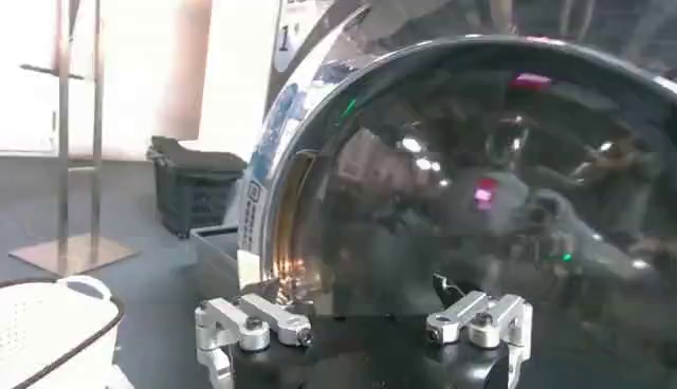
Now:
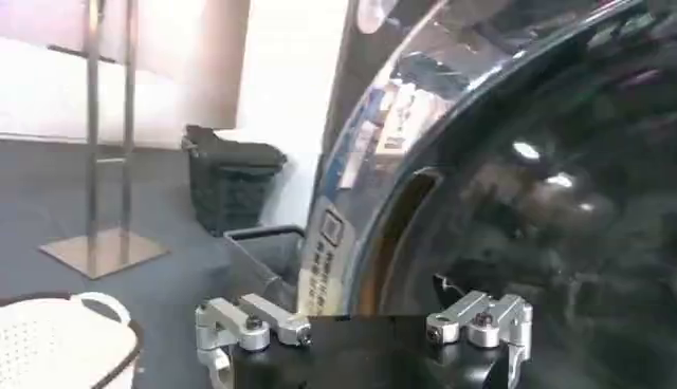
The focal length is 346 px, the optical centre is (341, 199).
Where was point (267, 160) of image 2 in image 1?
[229, 166]
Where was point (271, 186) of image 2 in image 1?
[233, 191]
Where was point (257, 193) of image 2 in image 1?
[220, 198]
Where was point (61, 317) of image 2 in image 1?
[48, 298]
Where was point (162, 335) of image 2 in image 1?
[135, 321]
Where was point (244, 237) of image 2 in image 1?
[211, 233]
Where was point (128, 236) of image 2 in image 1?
[98, 239]
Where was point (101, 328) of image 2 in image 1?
[83, 305]
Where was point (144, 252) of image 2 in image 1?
[113, 253]
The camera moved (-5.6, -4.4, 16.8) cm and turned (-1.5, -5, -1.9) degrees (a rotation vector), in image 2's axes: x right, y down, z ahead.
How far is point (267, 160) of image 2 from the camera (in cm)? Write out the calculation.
Same point in image 1: (229, 166)
Lens distortion: small
With the camera's turn undone = (229, 166) rotated by (1.5, 5, 1.9) degrees = (263, 155)
Shift in y = 155 - 160 = -5 px, too small to triangulate
Estimated depth ≈ 159.6 cm
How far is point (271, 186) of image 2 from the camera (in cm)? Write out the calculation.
Same point in image 1: (233, 191)
Lens distortion: small
With the camera's turn undone = (233, 191) rotated by (1.5, 5, 1.9) degrees = (266, 179)
Shift in y = 179 - 186 = -7 px, too small to triangulate
Estimated depth ≈ 172.7 cm
